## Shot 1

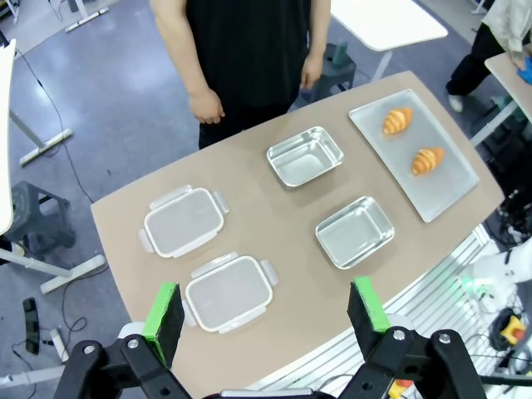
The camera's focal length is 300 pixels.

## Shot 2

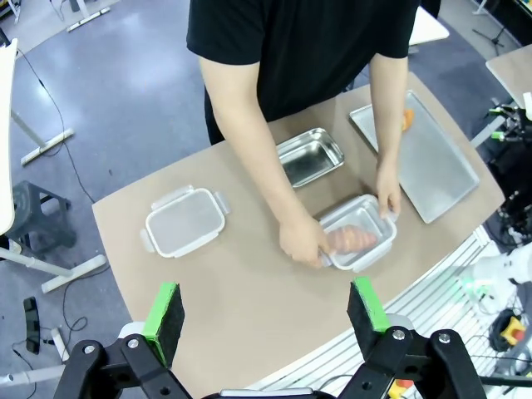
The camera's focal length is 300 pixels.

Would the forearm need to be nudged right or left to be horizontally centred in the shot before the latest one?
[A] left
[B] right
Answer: B
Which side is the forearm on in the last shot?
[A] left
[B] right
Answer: B
